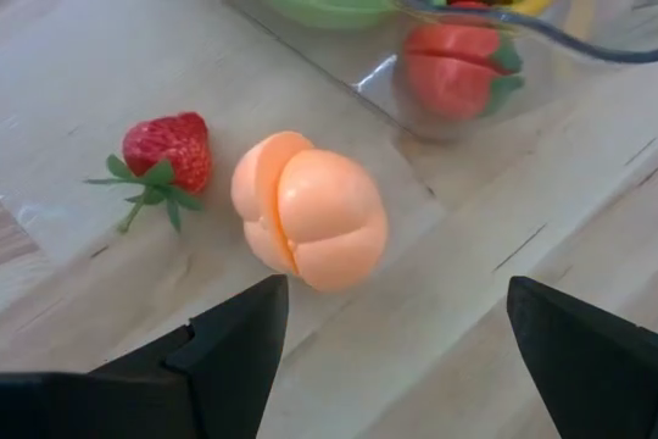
How far does the strawberry at pixel (166, 154) lie from the point of view of this shot? (in centimetres) Roughly is fine. Say it as you would aloud. -> fourteen centimetres
What's the approach-axis offset to the peach at pixel (310, 228) from the fingertips? (in centimetres) Roughly is fine. Say it as you would aloud. -> three centimetres
Is the tool tip left of the peach at pixel (310, 228)? Write 1 for yes and 0 for no. -> 0
